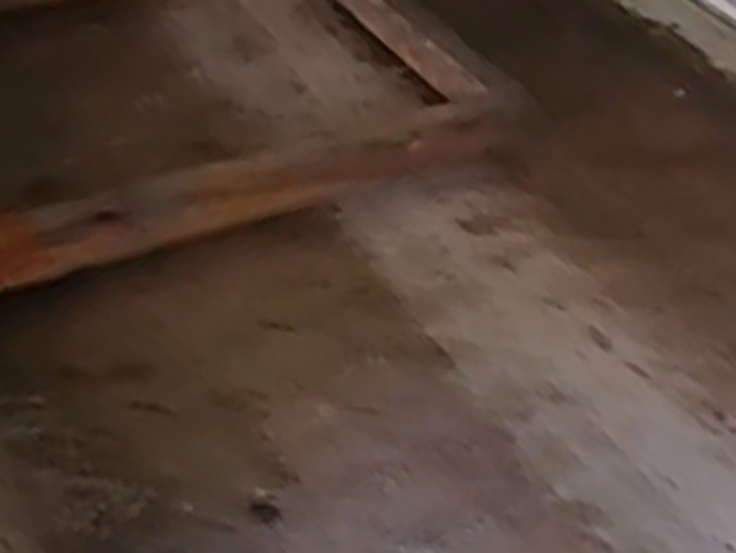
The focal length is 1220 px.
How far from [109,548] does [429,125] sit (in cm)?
39.3

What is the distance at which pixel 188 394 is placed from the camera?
736mm

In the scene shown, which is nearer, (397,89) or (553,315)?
(553,315)

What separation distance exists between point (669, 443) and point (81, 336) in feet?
1.199

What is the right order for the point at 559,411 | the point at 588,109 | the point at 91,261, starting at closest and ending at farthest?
the point at 559,411, the point at 91,261, the point at 588,109

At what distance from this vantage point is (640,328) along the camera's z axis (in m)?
0.778

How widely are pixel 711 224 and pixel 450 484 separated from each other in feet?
1.033

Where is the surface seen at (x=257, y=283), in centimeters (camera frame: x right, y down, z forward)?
(-7.2, 0.4, 80.7)

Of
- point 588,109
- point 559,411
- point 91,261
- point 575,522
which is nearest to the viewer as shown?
point 575,522

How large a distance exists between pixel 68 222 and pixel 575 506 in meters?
0.365

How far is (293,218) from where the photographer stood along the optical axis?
85.4 cm

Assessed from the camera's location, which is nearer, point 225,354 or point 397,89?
point 225,354

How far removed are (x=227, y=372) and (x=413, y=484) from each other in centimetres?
14.1

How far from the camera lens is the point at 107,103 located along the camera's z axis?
1.049 meters

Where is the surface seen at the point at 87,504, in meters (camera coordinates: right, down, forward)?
(-0.149, 0.122, 0.674)

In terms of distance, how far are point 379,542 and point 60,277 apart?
289mm

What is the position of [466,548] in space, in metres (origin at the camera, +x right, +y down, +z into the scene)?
(0.053, 0.145, 0.652)

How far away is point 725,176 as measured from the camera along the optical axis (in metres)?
0.920

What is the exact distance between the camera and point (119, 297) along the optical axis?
0.801 m

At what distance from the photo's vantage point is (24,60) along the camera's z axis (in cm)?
103.1

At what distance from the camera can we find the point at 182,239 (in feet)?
2.730

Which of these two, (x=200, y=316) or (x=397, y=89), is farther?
(x=397, y=89)

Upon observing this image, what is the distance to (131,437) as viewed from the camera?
709 millimetres
